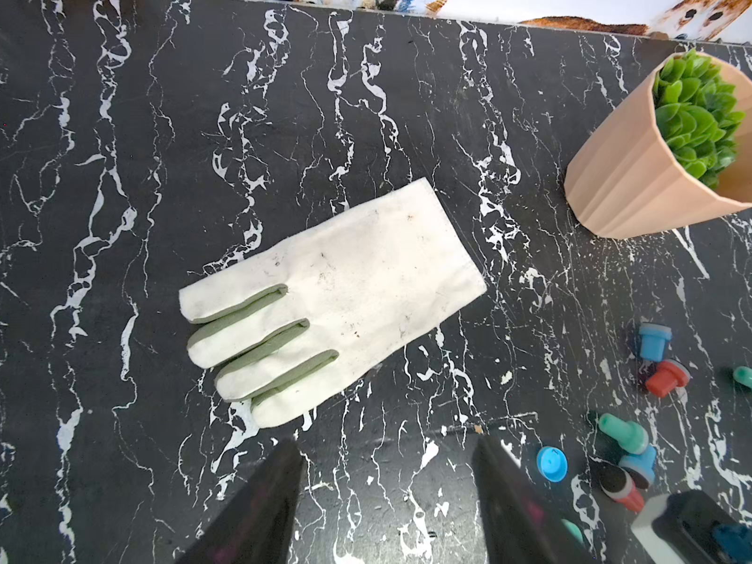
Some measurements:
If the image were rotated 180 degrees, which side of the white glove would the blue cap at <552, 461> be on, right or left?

Left.

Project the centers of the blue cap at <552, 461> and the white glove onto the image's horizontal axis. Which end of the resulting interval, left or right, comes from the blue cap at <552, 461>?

Right.

